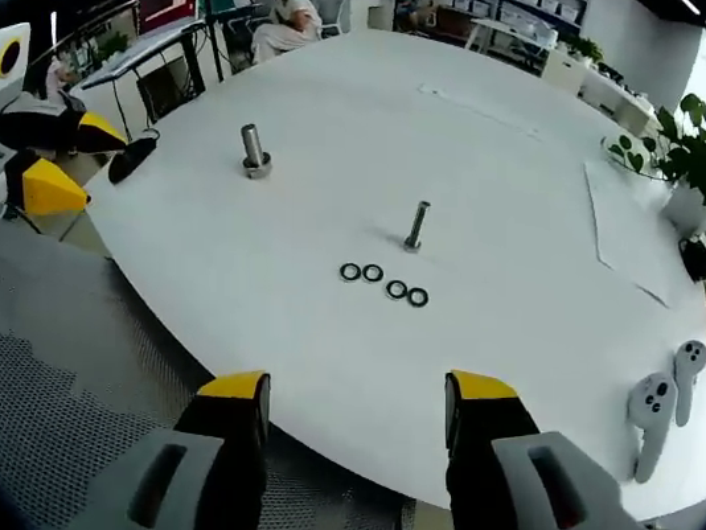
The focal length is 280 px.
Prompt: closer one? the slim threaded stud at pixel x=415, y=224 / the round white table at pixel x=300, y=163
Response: The slim threaded stud.

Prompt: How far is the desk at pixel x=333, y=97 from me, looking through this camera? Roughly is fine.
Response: Looks like 44 cm.

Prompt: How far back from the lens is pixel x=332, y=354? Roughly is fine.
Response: The depth is 21 cm.

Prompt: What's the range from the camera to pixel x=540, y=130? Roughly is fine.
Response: The depth is 42 cm.

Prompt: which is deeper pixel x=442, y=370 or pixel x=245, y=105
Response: Pixel x=245, y=105 is further.

